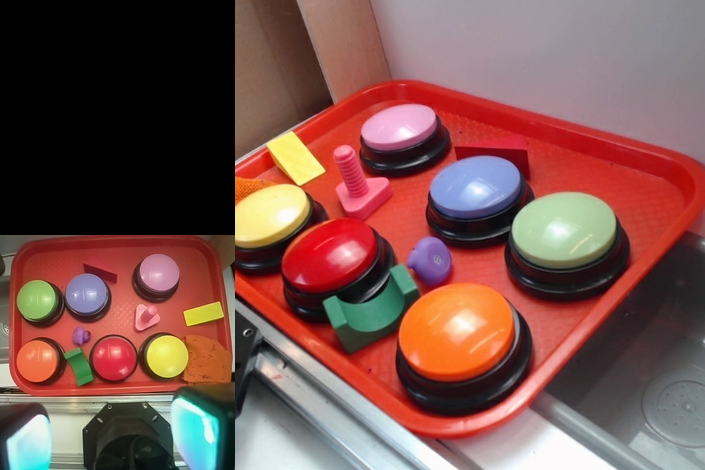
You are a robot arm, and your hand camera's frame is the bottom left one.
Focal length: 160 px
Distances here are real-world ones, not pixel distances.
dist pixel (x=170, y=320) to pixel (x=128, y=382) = 14.0 centimeters
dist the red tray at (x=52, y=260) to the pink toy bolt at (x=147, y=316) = 22.1 centimeters
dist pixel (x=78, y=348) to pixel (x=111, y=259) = 18.7 centimeters
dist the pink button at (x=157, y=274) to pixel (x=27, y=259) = 25.7 centimeters
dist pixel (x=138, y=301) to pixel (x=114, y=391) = 17.3 centimeters
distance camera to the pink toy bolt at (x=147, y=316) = 26.2 centimeters
